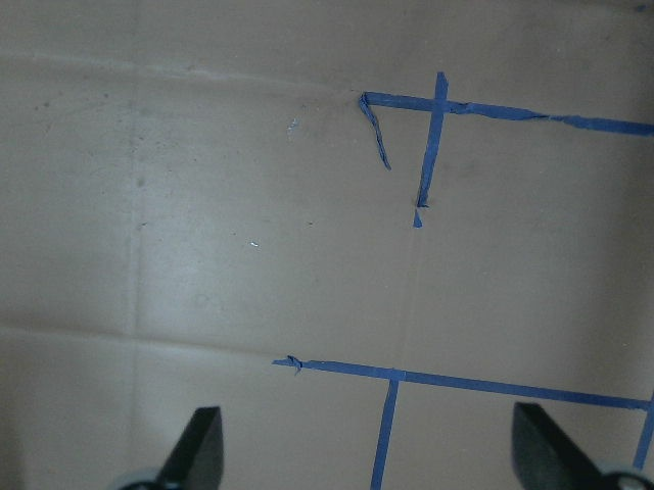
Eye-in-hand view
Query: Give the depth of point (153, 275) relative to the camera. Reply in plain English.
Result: Maybe 0.429m.
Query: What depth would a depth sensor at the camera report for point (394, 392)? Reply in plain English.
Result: Roughly 0.442m from the viewpoint.
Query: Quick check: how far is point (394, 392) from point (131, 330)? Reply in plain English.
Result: I get 0.251m.
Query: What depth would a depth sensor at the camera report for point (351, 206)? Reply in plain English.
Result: Depth: 0.409m.
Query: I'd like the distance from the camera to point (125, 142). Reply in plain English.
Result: The depth is 0.405m.
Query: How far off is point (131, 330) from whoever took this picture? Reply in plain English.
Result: About 0.440m.
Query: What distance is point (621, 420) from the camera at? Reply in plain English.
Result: Depth: 0.438m.
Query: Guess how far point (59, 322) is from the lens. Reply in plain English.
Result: Point (59, 322) sits about 0.442m away.
